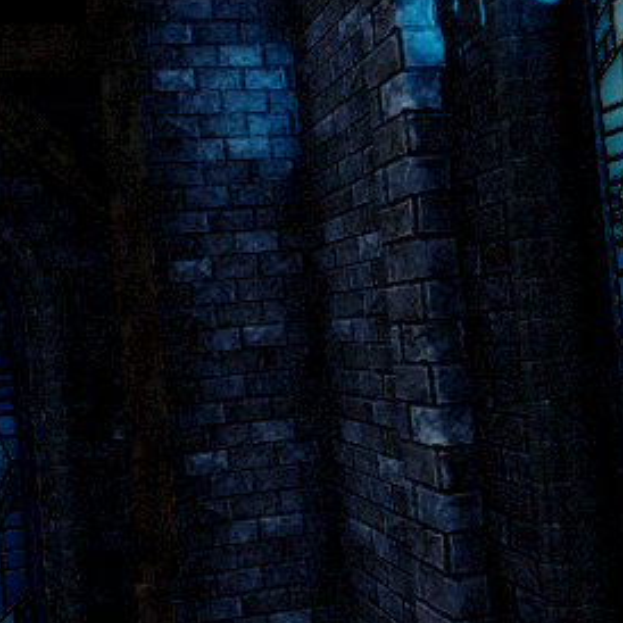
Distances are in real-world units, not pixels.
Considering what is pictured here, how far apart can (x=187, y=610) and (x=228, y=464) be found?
3.76 ft

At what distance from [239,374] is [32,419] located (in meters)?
1.63

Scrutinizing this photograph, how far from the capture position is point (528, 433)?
3.91m

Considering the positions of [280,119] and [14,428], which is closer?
[14,428]

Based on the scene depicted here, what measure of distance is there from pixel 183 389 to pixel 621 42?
11.6ft

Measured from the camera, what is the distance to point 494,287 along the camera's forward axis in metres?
4.26

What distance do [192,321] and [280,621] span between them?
8.06 ft

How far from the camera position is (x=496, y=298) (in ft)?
13.9

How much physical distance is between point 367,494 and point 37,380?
8.29 feet

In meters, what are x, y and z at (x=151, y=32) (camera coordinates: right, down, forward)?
(-1.28, -2.18, 5.56)

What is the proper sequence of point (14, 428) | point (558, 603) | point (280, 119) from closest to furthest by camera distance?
point (558, 603) < point (14, 428) < point (280, 119)

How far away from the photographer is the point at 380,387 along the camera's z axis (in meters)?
5.09

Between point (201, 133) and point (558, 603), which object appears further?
point (201, 133)

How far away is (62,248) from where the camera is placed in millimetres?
5225

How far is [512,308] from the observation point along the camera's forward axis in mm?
4138

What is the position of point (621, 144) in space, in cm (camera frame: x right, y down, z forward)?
(136, -77, 373)

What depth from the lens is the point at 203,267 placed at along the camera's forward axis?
5646 millimetres

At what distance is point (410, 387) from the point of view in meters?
4.61

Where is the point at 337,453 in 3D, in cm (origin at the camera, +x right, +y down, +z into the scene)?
(14, 111, 583)

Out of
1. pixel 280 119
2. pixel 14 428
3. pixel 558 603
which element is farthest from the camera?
pixel 280 119

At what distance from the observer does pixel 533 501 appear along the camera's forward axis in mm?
4117

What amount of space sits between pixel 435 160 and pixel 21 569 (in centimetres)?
425
